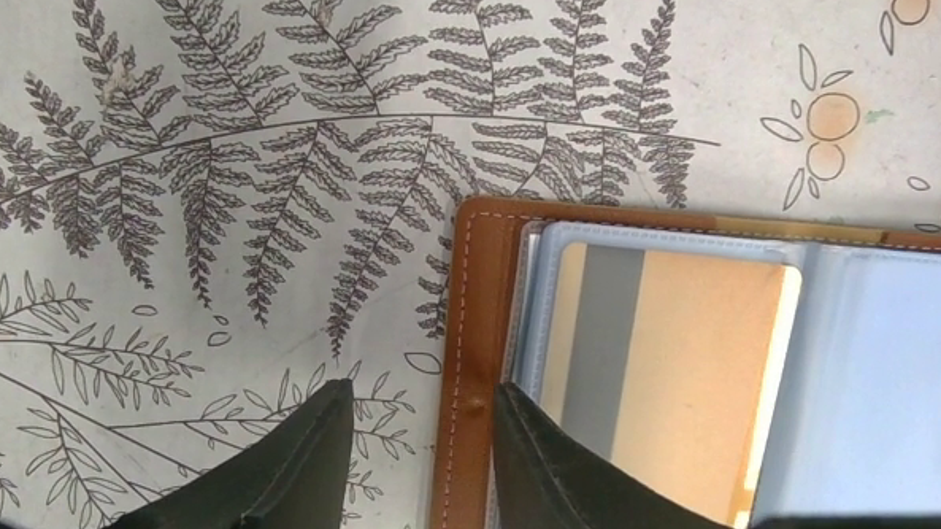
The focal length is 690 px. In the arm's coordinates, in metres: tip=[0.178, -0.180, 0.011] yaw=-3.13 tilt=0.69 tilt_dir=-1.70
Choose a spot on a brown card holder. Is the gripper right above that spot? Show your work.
Brown card holder: at (492, 216)
Spot straight below the gripper: (419, 383)
Error right in the picture: about 0.016 m
Error up in the picture: about 0.039 m
Picture right, in the arm's axes = (cos(yaw), sin(yaw)) = (cos(-3.13), sin(-3.13)) = (-1.000, -0.012)
Picture up, in the arm's axes = (-sin(yaw), cos(yaw)) = (0.012, -1.000)
Move = error right * picture right + error up * picture up = 0.016 * (-1.000, -0.012) + 0.039 * (0.012, -1.000) = (-0.016, -0.039) m
Target = tip + move = (0.178, -0.180) + (-0.016, -0.039) = (0.162, -0.219) m
Distance to move = sqrt((-0.016)^2 + (-0.039)^2) = 0.042 m
Lined up (within 0.02 m)? 0.042 >= 0.02, so no
